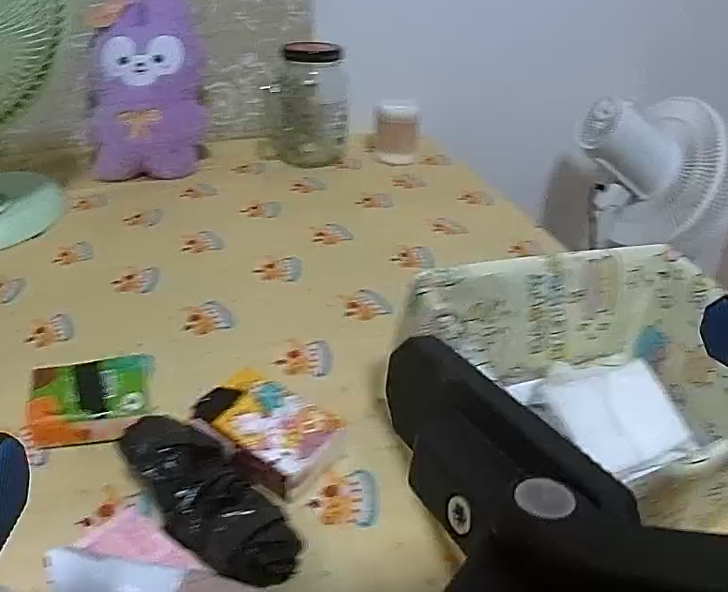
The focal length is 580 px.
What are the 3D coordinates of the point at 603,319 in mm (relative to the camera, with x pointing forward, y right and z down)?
(354, 157, 16)

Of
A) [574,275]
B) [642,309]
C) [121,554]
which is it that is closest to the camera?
[121,554]

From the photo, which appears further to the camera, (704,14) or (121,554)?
(704,14)

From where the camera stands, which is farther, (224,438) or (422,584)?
(224,438)

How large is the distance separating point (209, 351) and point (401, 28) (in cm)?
56.9

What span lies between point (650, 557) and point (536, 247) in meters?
0.527

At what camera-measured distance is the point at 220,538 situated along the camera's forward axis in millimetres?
227

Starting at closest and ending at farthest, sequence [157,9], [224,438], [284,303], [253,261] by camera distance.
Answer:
[224,438]
[284,303]
[253,261]
[157,9]

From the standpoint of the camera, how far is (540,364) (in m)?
0.352

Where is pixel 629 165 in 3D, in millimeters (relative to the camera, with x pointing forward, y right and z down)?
(787, 402, -186)

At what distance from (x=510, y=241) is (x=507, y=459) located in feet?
1.656

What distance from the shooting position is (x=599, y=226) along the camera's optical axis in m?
0.861

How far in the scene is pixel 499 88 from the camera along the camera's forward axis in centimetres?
85.1

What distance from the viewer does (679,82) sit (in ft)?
3.206

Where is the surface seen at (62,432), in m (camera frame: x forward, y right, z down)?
(0.284, -0.165, 0.079)

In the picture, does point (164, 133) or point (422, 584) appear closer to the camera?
point (422, 584)

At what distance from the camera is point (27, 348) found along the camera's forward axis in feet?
1.181

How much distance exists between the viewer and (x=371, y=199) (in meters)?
0.611

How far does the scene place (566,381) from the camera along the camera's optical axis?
0.332m

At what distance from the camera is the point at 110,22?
22.43 inches

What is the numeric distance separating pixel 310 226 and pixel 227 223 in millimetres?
81

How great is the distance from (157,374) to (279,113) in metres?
0.404

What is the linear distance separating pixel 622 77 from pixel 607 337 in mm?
764
